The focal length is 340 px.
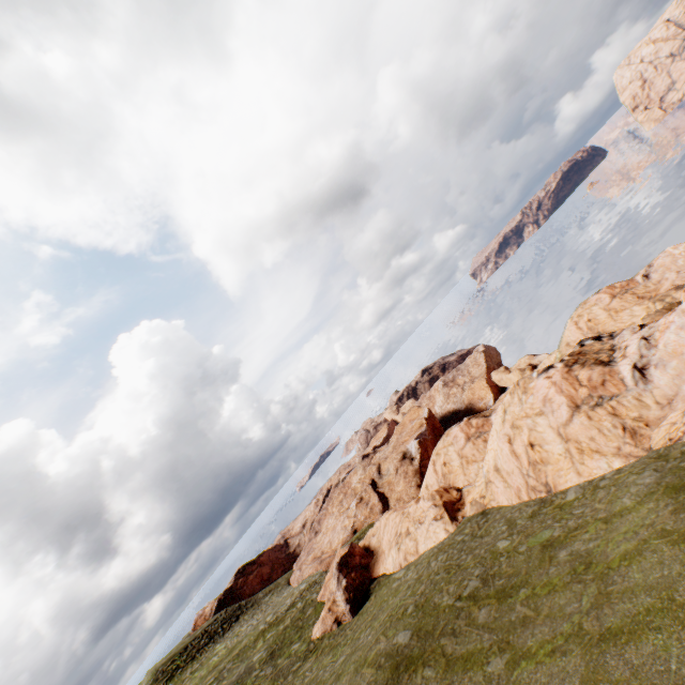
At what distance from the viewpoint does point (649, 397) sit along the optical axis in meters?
18.4

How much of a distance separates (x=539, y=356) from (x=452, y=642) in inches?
2290

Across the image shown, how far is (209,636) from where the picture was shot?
52375 mm

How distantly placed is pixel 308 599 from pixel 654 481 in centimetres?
3691

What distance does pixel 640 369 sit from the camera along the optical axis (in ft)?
62.6

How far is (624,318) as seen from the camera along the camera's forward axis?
38.2 m

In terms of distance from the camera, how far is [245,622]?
49.6 metres

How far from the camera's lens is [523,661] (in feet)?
37.1

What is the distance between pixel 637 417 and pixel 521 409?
6.31 m

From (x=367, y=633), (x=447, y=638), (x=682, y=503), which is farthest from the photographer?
(x=367, y=633)

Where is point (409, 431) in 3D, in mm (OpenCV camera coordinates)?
(13025, 17401, 66688)

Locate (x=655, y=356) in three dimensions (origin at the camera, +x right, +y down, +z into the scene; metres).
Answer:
(17.14, 0.79, 18.75)

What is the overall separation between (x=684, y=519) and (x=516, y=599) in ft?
23.0

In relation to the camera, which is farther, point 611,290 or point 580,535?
point 611,290

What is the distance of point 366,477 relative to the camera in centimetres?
6159

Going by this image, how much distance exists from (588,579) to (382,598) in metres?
17.4

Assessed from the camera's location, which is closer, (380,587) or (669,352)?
(669,352)

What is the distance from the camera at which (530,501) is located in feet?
70.8

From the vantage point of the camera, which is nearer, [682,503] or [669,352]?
[682,503]

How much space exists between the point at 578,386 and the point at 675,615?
1437cm

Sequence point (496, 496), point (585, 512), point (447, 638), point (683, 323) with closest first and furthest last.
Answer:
point (447, 638), point (585, 512), point (683, 323), point (496, 496)

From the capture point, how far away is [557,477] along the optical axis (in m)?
20.7

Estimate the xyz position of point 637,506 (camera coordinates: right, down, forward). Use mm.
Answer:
(11858, 6607, 13773)
